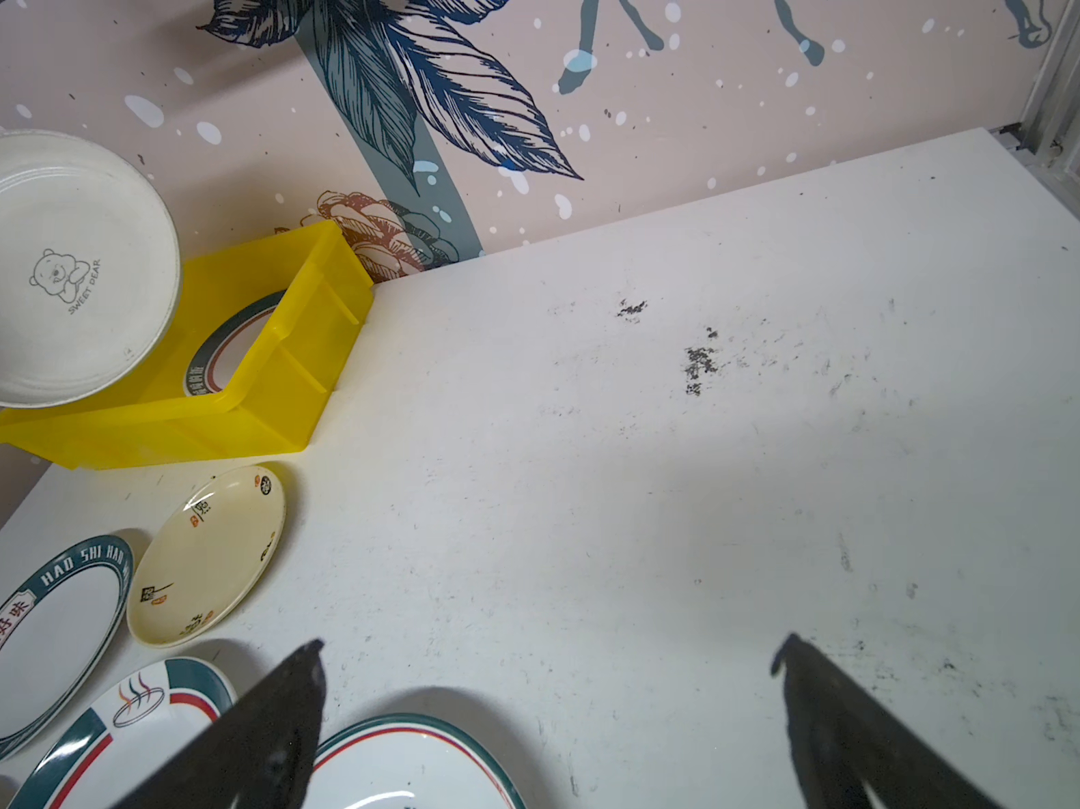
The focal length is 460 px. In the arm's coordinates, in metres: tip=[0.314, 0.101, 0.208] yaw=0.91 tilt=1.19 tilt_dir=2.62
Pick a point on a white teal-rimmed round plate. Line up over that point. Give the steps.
White teal-rimmed round plate: at (177, 695)
Spot straight below the gripper: (673, 756)
Error right in the image ~ -0.345 m
Error up in the image ~ 0.041 m
Image right, in the arm's axes = (cos(yaw), sin(yaw)) = (cos(0.91), sin(0.91)) = (0.614, 0.790)
Image up, in the arm's axes = (-sin(yaw), cos(yaw)) = (-0.790, 0.614)
Move = error right * image right + error up * image up = -0.345 * (0.614, 0.790) + 0.041 * (-0.790, 0.614) = (-0.244, -0.247) m
Target = tip + move = (0.314, 0.101) + (-0.244, -0.247) = (0.070, -0.146) m
Distance to move = sqrt((-0.244)**2 + (-0.247)**2) = 0.347 m
Lined up already (within 0.02 m)? 0.347 >= 0.02, so no
